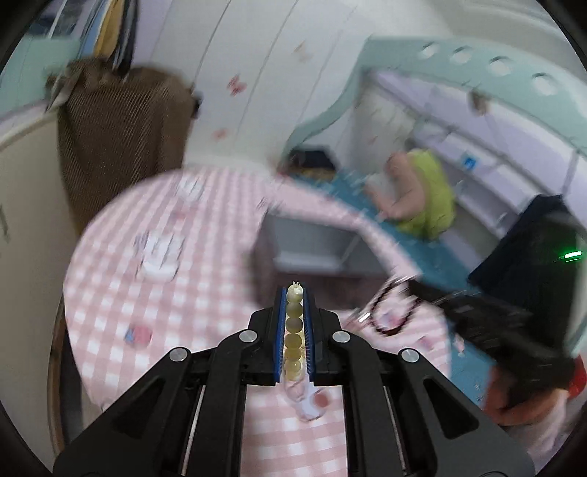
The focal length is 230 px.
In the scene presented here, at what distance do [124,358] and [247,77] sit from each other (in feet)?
5.015

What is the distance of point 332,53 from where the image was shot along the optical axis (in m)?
1.180

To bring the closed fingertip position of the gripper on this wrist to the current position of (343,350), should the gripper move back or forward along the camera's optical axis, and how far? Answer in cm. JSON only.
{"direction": "back", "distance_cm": 5.9}

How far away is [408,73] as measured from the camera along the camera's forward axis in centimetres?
89.9

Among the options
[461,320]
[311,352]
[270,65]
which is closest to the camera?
[311,352]

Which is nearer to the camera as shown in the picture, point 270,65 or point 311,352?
point 311,352

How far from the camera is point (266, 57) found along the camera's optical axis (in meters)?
1.100

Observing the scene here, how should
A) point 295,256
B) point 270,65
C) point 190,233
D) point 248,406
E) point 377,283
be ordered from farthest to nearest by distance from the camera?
point 270,65
point 295,256
point 190,233
point 377,283
point 248,406

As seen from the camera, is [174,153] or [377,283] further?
[174,153]

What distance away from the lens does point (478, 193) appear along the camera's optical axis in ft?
4.162

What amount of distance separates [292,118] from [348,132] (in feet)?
1.598

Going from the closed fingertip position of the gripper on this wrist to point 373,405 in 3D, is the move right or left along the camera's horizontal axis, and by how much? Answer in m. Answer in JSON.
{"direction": "right", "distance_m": 0.022}

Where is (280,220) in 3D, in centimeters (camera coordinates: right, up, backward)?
(-1.5, 1.9, -26.9)

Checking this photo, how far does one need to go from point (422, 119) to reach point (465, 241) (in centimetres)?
121.5

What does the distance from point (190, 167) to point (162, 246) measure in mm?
1068

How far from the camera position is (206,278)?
22.9 centimetres

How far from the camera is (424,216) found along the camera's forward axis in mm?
1328

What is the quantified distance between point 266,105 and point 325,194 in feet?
2.400

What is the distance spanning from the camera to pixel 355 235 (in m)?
0.313

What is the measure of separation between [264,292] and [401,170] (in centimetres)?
153.7

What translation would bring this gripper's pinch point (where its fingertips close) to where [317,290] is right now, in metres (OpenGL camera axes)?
(0.024, -0.020, -0.090)

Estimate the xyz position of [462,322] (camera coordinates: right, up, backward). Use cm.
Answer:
(10.6, -5.4, -10.5)

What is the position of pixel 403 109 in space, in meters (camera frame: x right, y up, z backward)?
(0.990, 1.138, -1.620)

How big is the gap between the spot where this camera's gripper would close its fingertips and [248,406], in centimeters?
10.6

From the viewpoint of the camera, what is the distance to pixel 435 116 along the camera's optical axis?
5.214 ft

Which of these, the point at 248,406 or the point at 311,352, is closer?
the point at 311,352

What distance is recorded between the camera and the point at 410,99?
153.0 centimetres
